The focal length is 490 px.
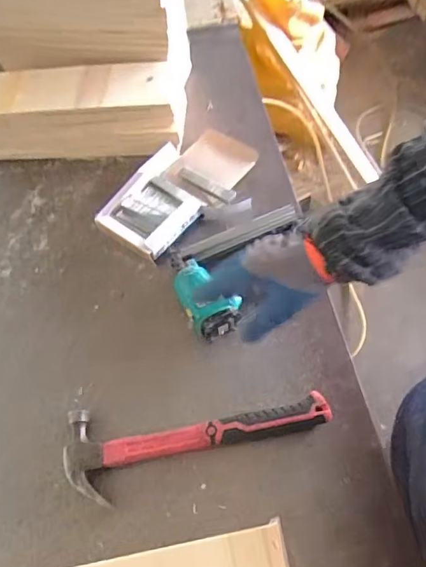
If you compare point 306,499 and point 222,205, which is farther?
point 222,205

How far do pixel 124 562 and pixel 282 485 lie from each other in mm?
262

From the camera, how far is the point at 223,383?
667 mm

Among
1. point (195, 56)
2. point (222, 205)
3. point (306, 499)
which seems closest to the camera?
point (306, 499)

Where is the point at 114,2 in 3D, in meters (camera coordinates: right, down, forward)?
(-0.163, -0.471, 0.837)

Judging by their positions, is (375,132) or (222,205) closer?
(222,205)

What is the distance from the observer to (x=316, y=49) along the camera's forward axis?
64.97 inches

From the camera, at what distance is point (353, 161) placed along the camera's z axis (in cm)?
194.3

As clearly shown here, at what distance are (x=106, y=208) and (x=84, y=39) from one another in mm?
346

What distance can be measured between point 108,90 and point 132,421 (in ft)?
1.95

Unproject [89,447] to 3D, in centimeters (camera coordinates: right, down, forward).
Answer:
(-15.1, 20.2, 59.7)

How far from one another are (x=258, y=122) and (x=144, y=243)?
1.170ft

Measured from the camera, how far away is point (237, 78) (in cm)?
115.4

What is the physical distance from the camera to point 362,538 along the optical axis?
54.6 cm

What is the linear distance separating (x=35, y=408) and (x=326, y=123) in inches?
61.35

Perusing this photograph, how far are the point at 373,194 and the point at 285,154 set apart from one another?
1434 mm

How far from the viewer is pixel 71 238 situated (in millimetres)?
792

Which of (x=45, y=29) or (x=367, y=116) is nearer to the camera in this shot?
(x=45, y=29)

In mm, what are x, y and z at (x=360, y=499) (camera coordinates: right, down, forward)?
(177, 261, 570)

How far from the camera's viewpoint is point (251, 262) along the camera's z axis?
0.52 meters

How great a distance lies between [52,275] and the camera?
2.521ft

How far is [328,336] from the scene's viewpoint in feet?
2.23

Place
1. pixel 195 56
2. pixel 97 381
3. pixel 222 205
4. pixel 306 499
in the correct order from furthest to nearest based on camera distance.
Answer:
pixel 195 56, pixel 222 205, pixel 97 381, pixel 306 499
